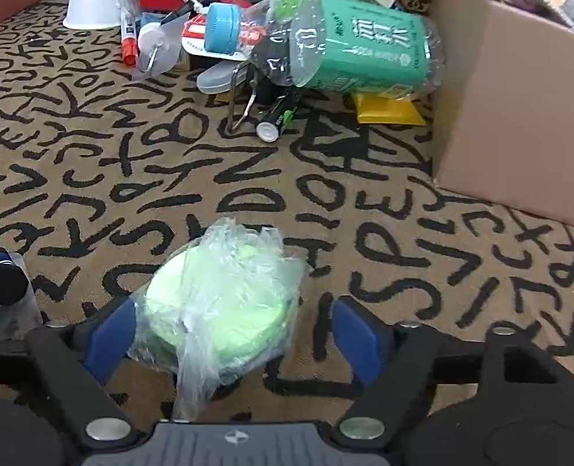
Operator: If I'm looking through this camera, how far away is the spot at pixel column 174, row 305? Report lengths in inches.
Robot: 5.2 in
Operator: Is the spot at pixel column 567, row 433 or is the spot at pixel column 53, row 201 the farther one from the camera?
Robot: the spot at pixel column 53, row 201
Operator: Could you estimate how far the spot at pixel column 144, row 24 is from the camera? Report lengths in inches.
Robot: 15.2 in
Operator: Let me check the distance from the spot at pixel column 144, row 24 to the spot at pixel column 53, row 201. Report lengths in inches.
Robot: 10.1 in
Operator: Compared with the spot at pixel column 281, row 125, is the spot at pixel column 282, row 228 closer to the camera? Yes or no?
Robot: yes
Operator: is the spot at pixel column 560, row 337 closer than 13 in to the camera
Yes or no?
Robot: yes
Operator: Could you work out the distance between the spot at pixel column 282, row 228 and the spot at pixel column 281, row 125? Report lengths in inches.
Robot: 3.3 in
